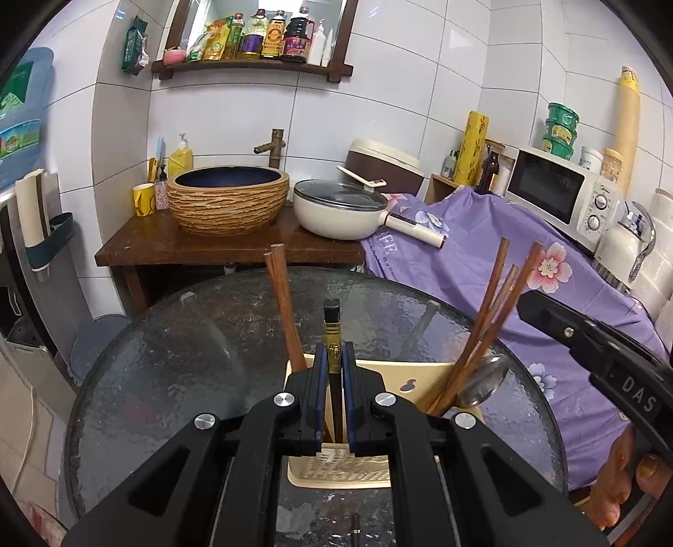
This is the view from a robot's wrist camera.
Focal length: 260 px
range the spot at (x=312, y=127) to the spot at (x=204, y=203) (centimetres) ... 58.8
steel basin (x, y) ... no steel basin in this image
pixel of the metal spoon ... (x=483, y=384)
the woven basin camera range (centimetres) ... 56.8
